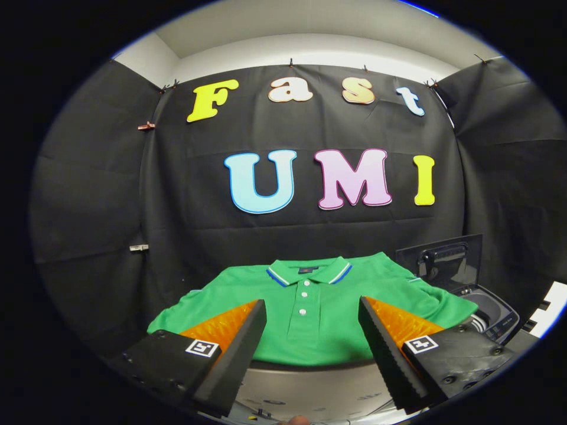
**Question:** distance from camera to point (x=421, y=270) (m)? No need to be exact. Use a full sentence.
**Answer:** Point (x=421, y=270) appears at a camera distance of 0.41 meters.

**Question:** Distance from the green polo shirt at (x=313, y=313) to point (x=207, y=182) (m)? No need to be exact. Use a full sentence.
**Answer:** The segment joining point (x=207, y=182) and the green polo shirt at (x=313, y=313) has a length of 0.82 meters.

**Question:** Can you tell how far the green polo shirt at (x=313, y=313) is from the camera (m)? No need to be exact. Use a full sentence.
**Answer:** As far as I can tell, the green polo shirt at (x=313, y=313) is 0.21 meters from the camera.

**Question:** Depth reading at point (x=270, y=362) (m)? No need to be exact. Use a full sentence.
**Answer:** The photo places point (x=270, y=362) at a depth of 0.13 meters.

